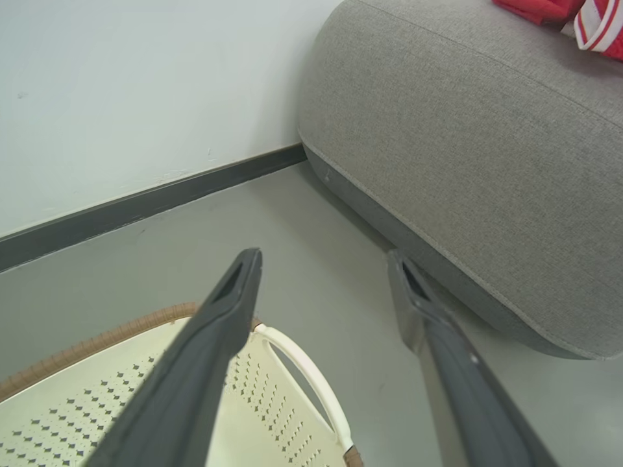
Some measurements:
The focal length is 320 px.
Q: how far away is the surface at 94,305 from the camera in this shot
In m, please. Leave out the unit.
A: 0.385
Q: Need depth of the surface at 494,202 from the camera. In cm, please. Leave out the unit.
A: 33.0
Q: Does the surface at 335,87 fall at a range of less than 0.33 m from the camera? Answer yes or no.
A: No
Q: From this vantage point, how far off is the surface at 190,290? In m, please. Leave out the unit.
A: 0.424
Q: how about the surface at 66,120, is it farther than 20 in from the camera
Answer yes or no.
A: No
